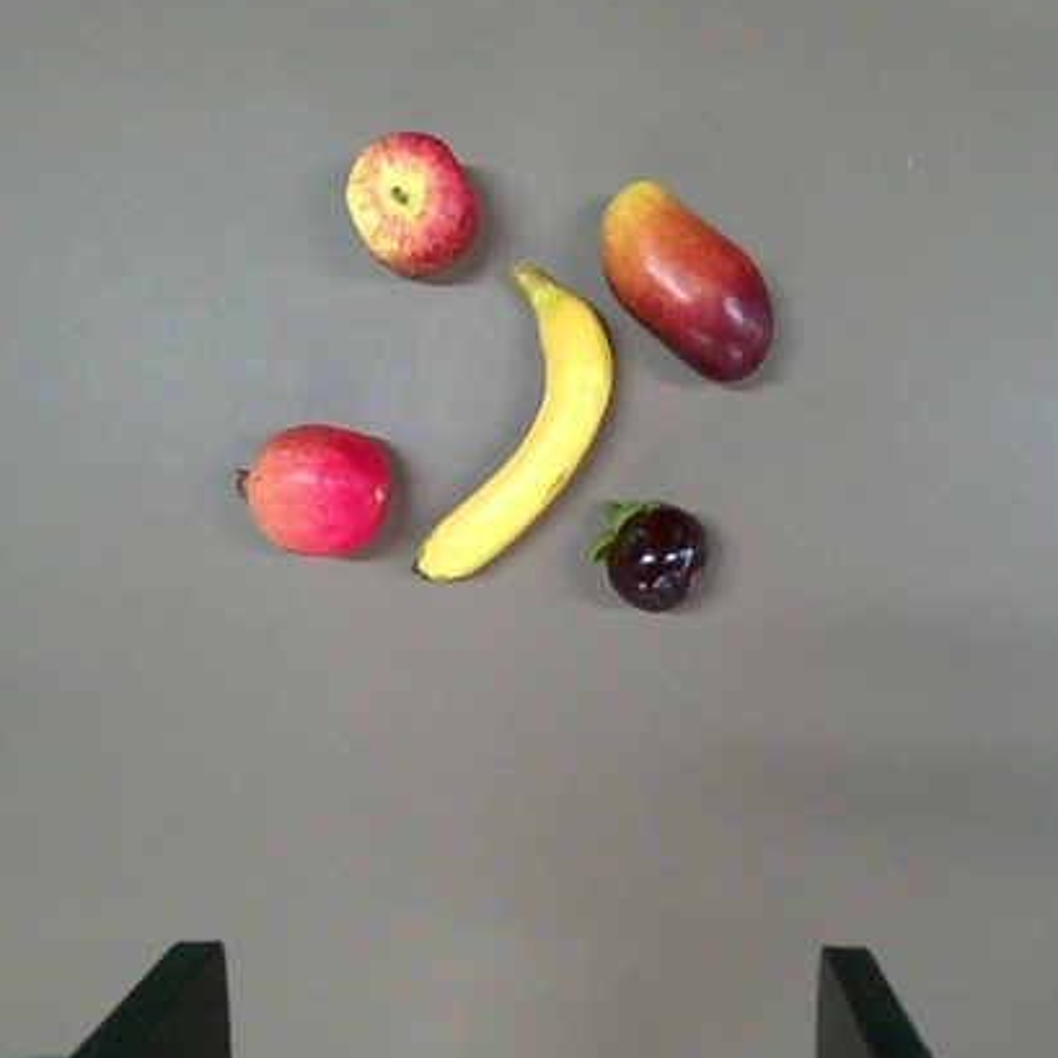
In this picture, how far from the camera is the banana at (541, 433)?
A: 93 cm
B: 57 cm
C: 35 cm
B
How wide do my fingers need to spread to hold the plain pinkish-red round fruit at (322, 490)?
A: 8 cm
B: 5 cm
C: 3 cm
A
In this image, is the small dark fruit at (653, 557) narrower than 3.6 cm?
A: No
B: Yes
A
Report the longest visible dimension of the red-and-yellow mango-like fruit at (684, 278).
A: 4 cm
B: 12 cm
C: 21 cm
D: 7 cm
B
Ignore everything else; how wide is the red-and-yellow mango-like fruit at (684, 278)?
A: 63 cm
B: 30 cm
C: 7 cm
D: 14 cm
C
